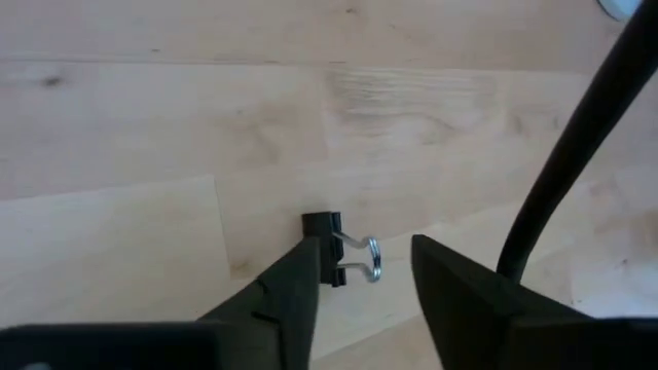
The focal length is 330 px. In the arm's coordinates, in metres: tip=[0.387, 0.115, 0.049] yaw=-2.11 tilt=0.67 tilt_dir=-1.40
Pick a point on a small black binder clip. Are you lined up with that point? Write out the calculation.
Small black binder clip: pixel (323, 227)
Where the gripper would land, going straight down: (297, 236)
Error right in the picture ≈ 0.008 m
Error up in the picture ≈ 0.005 m
Picture right, in the arm's axes = (cos(yaw), sin(yaw)) = (cos(-2.11), sin(-2.11)) = (-0.513, -0.858)
Picture up, in the arm's axes = (-sin(yaw), cos(yaw)) = (0.858, -0.513)
Move = error right * picture right + error up * picture up = 0.008 * (-0.513, -0.858) + 0.005 * (0.858, -0.513) = (0.000, -0.009) m
New position = tip + move = (0.387, 0.115) + (0.000, -0.009) = (0.387, 0.106) m
Length of the move = sqrt(0.000^2 + (-0.009)^2) = 0.009 m
Lined up (within 0.02 m)? 0.009 < 0.02, so yes
